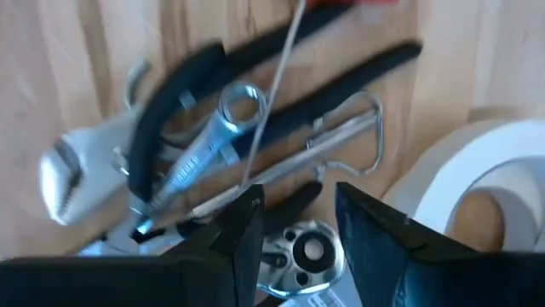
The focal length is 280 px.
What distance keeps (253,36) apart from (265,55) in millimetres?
14

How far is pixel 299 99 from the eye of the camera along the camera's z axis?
0.146 meters

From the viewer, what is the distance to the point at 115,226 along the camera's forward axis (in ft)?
0.464

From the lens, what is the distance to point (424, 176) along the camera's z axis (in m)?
0.133

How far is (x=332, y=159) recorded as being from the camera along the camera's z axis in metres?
0.158

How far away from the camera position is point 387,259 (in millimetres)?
67

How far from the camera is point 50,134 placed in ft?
0.438

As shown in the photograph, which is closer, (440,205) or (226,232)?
(226,232)

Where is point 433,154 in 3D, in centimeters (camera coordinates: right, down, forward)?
(8.1, 0.1, 13.7)

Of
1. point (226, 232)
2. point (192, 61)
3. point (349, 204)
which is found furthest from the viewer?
point (192, 61)

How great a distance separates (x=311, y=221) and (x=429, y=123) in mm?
91

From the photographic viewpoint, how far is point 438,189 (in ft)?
0.425

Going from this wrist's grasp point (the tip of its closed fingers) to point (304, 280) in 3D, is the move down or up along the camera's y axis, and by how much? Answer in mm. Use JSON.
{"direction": "down", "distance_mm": 45}

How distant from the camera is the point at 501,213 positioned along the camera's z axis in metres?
0.165

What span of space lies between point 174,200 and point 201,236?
84mm

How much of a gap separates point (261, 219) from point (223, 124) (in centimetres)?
5.0

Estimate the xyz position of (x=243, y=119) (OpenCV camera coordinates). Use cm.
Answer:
(-1.4, -1.7, 14.3)

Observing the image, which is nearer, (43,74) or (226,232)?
(226,232)

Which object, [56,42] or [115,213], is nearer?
[56,42]

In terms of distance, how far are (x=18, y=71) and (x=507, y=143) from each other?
0.233 meters

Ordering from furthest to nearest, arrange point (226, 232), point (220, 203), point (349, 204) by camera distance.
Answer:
point (220, 203)
point (349, 204)
point (226, 232)

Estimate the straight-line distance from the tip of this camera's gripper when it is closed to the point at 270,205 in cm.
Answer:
4.6

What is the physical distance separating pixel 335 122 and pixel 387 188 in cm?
5.3

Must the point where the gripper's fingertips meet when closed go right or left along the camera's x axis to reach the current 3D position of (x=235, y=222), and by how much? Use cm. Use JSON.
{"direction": "left", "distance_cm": 2.0}

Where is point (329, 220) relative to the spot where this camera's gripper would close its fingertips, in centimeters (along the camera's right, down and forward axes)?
(2.4, 2.2, 5.4)

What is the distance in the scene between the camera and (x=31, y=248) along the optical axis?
0.472 ft

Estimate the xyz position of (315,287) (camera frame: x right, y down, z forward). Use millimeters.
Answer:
(21, 66, 134)
